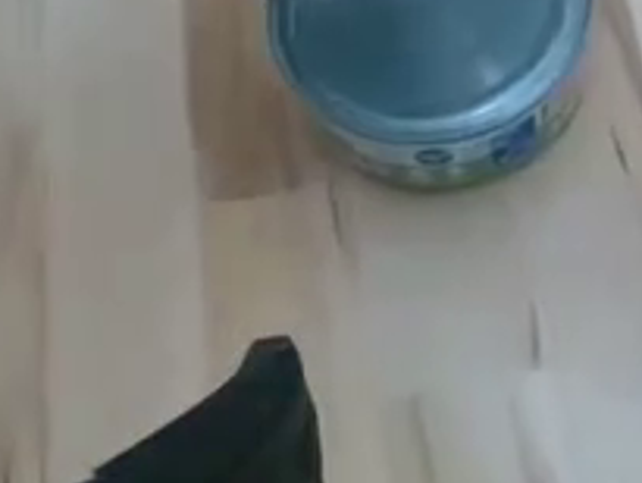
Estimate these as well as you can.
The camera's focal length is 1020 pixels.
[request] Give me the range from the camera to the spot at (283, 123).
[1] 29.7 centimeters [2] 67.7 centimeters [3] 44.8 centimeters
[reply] [1] 29.7 centimeters
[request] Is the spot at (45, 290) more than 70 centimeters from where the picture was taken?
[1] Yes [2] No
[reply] [2] No
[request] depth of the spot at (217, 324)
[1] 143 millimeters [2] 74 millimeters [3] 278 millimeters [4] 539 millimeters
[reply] [3] 278 millimeters
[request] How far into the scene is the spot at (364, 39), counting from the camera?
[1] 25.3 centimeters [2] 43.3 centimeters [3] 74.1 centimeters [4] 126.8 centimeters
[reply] [1] 25.3 centimeters
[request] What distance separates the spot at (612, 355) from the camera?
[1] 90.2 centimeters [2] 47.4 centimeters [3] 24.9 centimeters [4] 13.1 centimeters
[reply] [3] 24.9 centimeters
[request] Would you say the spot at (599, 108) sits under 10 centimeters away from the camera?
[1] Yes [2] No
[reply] [2] No
